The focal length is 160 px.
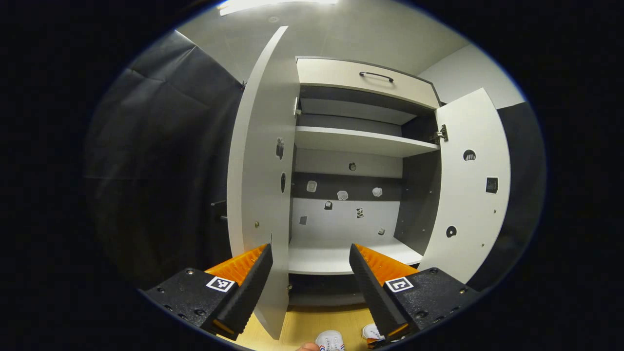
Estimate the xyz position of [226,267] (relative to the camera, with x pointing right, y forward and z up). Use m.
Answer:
(-0.066, 0.088, -0.080)

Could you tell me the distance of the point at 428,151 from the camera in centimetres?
42.2

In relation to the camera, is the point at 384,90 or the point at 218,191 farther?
the point at 218,191

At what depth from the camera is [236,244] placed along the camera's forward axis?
116mm

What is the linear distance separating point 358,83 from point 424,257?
2.281 ft

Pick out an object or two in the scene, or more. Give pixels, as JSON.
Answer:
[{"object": "ceiling light", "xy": [244, 5]}, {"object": "grey wall", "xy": [468, 68]}]

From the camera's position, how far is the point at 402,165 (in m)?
0.601

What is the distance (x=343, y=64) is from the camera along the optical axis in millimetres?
383

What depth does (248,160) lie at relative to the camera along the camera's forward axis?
12.9 cm

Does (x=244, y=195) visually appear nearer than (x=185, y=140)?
Yes

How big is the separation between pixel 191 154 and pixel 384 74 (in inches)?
34.06

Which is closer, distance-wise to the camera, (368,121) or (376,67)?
(376,67)

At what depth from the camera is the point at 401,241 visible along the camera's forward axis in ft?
1.798

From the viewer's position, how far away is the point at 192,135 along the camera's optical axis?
21.41 inches

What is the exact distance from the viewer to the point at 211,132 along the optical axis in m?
0.652

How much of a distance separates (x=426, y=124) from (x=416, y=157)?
0.156 metres

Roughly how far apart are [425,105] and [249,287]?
2.069ft

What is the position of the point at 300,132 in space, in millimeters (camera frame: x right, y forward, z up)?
(-32, 399, 134)
